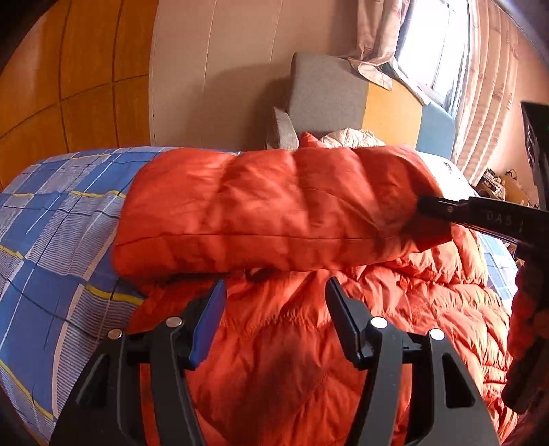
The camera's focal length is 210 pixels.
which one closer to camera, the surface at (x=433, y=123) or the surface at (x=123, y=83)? The surface at (x=123, y=83).
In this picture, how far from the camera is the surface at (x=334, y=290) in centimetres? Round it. Around 10 centimetres.
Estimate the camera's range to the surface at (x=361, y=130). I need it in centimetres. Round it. Around 88 centimetres.
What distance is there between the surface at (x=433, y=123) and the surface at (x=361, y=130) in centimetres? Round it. Around 54 centimetres.
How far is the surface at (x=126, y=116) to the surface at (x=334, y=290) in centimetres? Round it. Around 139 centimetres.
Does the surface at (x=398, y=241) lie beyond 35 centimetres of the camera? Nope.
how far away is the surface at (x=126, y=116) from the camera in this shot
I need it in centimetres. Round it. Around 89 centimetres.
